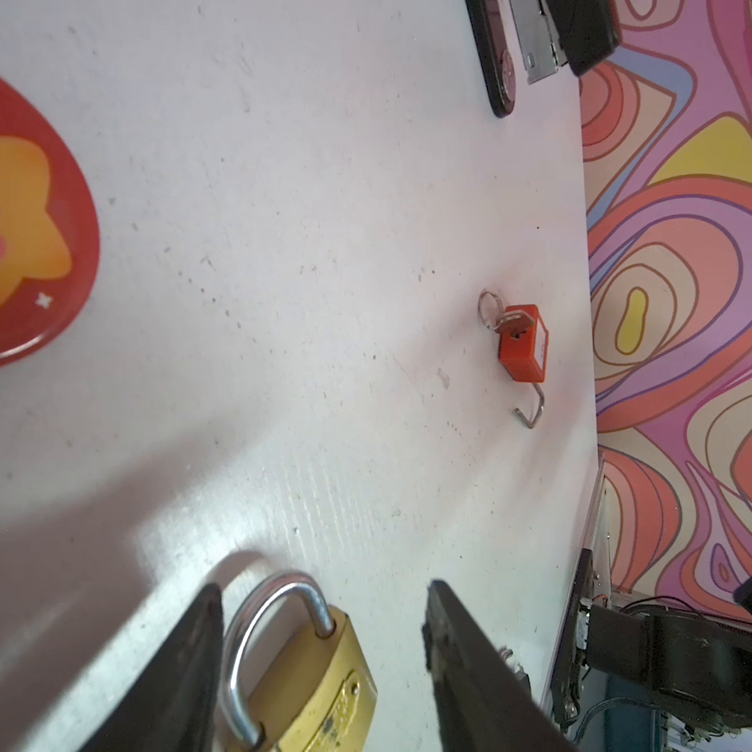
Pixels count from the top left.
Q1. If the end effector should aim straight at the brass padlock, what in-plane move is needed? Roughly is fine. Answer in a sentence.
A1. To point right at the brass padlock, I need to shift 0 cm left and 5 cm down.

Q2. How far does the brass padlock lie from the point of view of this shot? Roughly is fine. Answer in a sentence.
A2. Seen from the camera, the brass padlock lies at a depth of 12 cm.

